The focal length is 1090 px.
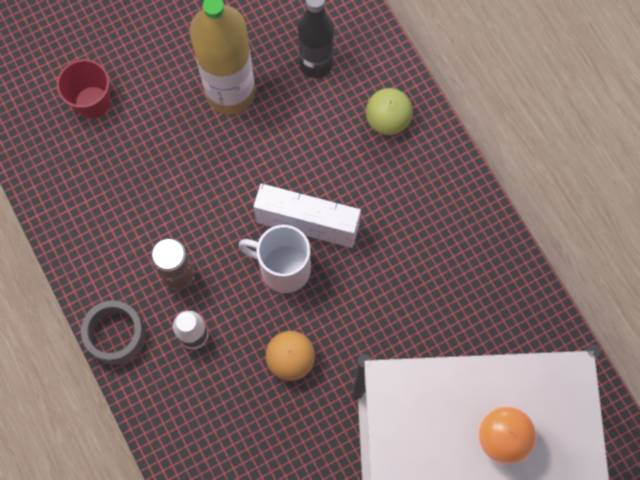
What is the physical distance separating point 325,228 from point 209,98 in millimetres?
317

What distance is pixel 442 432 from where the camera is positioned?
1.44 m

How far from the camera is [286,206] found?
1.76 m

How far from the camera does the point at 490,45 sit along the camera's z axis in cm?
281.1

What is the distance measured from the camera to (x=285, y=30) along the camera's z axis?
6.385 feet

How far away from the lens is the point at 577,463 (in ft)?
4.68

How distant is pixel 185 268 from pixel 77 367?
37.92 inches

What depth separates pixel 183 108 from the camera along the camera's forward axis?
1904mm

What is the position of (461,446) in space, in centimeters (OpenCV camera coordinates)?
(18.6, 27.2, 143.4)

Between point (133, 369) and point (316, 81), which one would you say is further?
point (316, 81)

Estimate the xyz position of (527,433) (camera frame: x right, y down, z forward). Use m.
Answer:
(0.262, 0.245, 1.377)

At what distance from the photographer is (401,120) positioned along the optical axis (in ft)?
6.01

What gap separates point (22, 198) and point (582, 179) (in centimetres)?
144.0

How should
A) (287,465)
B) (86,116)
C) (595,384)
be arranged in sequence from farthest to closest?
(86,116) > (287,465) > (595,384)

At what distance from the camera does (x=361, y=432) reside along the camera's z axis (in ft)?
5.70

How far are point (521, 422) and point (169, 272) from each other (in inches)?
24.03

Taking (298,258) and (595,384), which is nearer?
(595,384)
